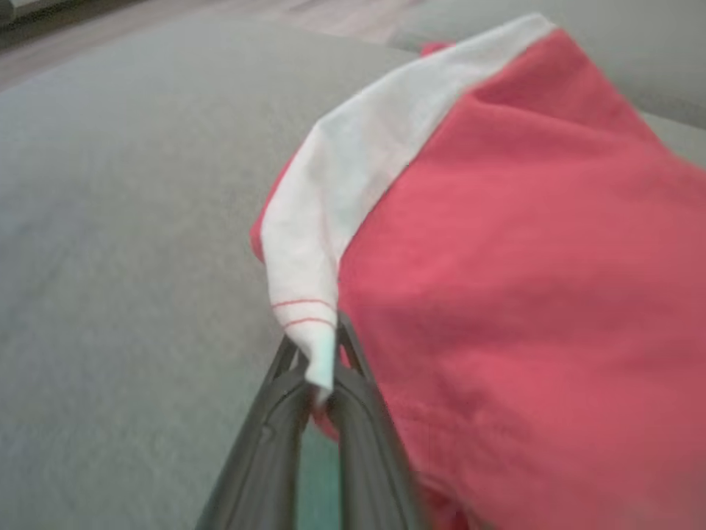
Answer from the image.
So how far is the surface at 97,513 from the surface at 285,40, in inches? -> About 16.3 in.
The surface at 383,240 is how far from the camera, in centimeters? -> Approximately 13.4 cm.
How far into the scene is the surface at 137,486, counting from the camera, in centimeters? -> Estimated at 11.7 cm.
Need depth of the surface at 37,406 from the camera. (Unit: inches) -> It's about 5.3 in away.
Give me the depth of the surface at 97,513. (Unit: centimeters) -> Looks like 11.3 cm.
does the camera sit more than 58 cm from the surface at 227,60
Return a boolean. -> False
